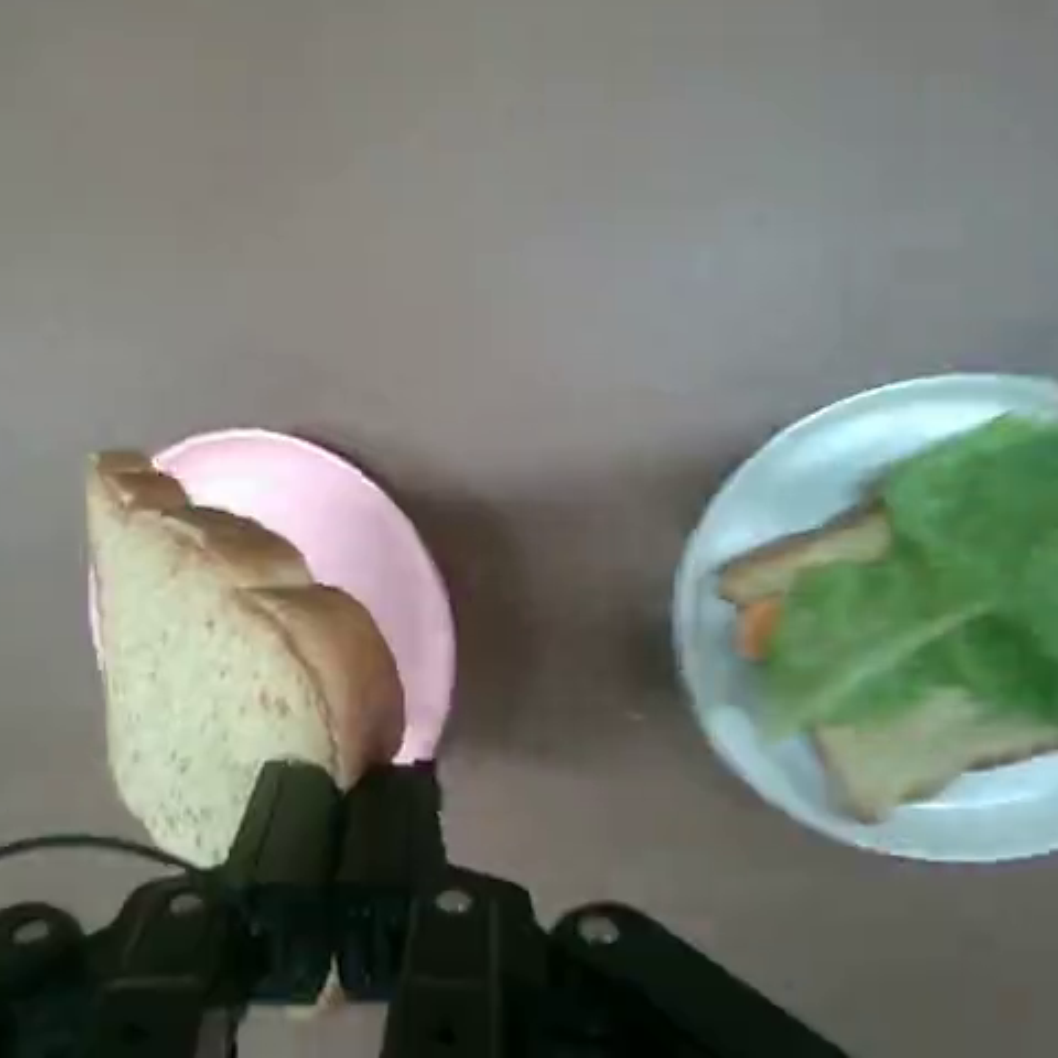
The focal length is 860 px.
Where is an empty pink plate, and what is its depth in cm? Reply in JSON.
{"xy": [366, 543], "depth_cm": 40.4}
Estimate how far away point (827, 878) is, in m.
0.364
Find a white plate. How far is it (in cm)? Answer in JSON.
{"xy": [710, 638], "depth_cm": 34.5}
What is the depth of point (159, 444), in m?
0.447
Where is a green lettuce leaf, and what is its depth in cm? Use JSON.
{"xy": [948, 574], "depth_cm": 29.0}
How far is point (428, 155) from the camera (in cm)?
37.0
